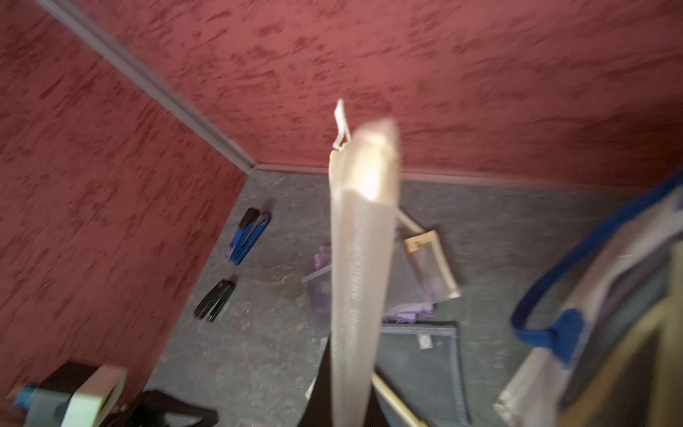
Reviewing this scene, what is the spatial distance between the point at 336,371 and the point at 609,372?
0.33 m

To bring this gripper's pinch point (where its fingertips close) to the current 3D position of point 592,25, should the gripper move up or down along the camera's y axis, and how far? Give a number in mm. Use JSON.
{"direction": "up", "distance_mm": 215}

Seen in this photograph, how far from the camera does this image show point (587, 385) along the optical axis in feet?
0.78

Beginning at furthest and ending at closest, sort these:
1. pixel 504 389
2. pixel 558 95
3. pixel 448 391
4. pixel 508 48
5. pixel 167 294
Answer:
pixel 167 294
pixel 448 391
pixel 504 389
pixel 558 95
pixel 508 48

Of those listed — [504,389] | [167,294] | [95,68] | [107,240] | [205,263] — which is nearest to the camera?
[504,389]

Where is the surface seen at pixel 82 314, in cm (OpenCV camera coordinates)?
(-59.3, 22.6, 55.4)

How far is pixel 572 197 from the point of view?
0.39 m

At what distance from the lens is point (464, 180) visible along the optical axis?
48.6 cm

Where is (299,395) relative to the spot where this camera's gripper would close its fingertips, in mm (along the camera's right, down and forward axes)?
(-72, 275, 353)

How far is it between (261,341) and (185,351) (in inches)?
9.69

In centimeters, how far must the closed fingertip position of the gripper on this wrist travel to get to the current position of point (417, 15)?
32.4

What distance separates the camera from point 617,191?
37.1 cm

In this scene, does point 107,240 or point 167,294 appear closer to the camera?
point 107,240

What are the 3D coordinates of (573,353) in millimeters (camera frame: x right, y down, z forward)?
(165, 93, 166)

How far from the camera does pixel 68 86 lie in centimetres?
49.7

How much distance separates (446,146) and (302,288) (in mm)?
384

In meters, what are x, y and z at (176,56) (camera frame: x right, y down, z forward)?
(-0.334, -0.298, 0.497)

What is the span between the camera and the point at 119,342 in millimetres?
620

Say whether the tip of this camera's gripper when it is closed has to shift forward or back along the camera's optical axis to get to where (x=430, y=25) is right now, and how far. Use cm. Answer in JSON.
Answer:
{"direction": "forward", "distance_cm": 18.1}

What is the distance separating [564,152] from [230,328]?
0.74 meters

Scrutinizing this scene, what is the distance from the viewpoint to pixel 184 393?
0.56m

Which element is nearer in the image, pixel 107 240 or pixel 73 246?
pixel 73 246

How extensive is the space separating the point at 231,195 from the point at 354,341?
863mm

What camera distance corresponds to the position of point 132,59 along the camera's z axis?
554mm

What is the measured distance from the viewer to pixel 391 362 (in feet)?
1.33

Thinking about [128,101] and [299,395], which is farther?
[128,101]

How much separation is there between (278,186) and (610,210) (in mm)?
705
